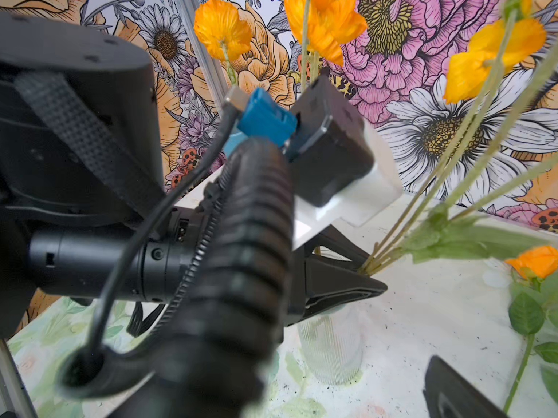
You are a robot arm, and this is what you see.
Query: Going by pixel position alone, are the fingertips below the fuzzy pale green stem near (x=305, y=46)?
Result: Yes.
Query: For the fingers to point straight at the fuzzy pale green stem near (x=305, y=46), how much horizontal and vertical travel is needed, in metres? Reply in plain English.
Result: Roughly 0.002 metres left and 0.120 metres up.
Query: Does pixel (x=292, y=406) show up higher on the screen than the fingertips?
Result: No.
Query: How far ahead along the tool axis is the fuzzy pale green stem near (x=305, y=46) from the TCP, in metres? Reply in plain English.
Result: Around 0.156 metres forward.
